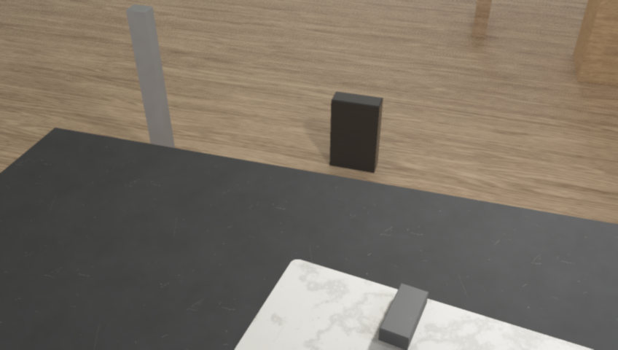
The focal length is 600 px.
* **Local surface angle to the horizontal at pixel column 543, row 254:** 0°
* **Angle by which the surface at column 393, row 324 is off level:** 0°
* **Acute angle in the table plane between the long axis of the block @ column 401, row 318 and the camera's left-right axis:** 65°
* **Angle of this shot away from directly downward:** 54°
